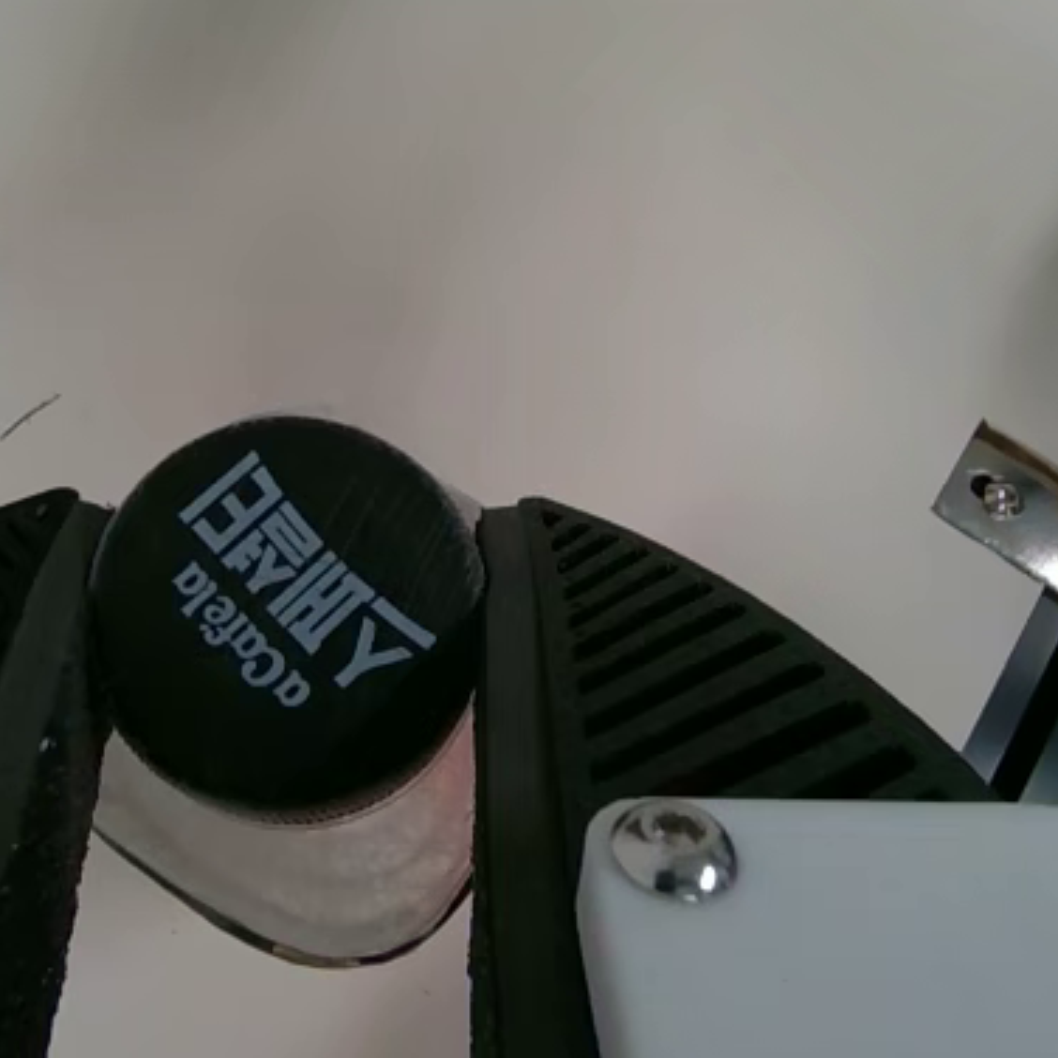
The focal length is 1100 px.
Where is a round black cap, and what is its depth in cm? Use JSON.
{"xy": [291, 578], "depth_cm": 10.9}
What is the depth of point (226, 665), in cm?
10.6
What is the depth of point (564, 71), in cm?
39.7
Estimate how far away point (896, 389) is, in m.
0.36
